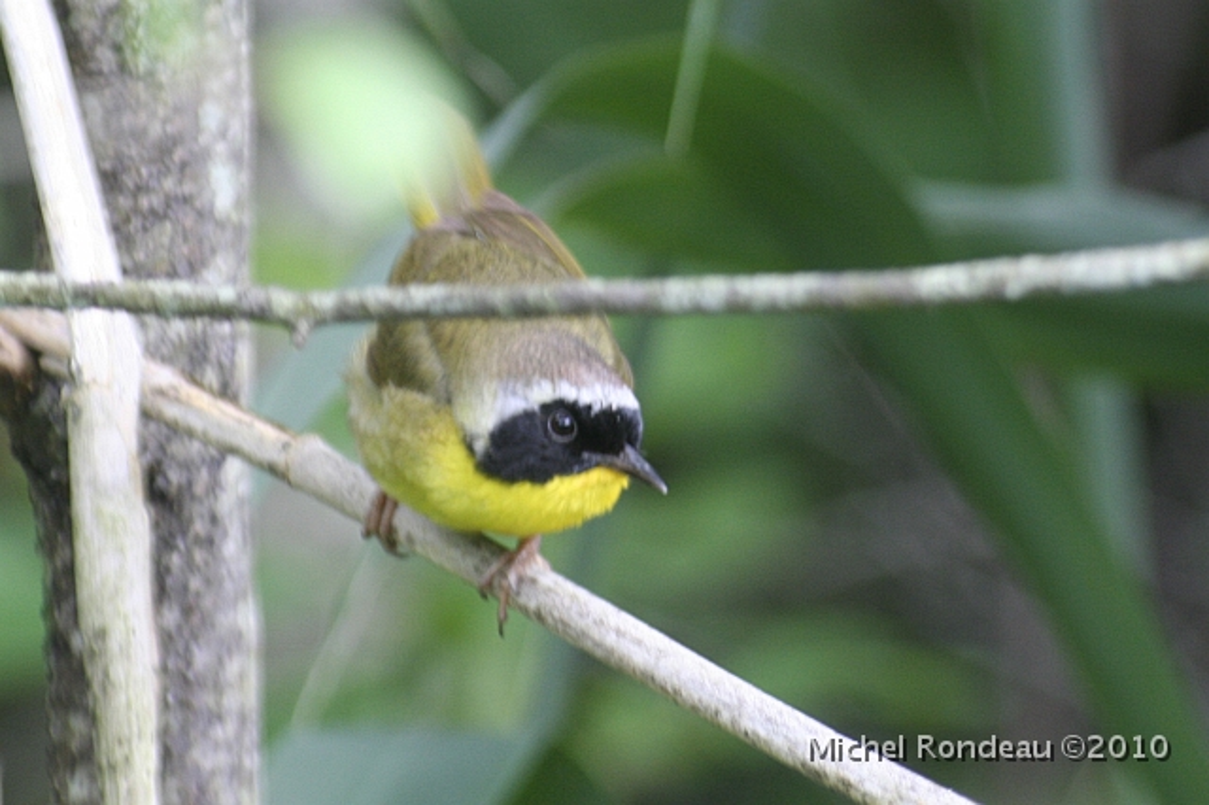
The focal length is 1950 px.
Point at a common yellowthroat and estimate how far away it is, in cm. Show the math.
Pixel: (492, 384)
Opposite edges: (454, 123), (503, 622)
Size in pixels = sqrt((503 - 454)^2 + (622 - 123)^2) = 501 px
Real size ≈ 8.5 cm
Distance = focal length * real size / size in pixels = 1950 * 8.5 / 501 = 33.1 cm
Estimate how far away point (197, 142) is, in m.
0.294
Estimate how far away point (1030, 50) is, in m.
0.388
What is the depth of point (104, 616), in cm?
25.5
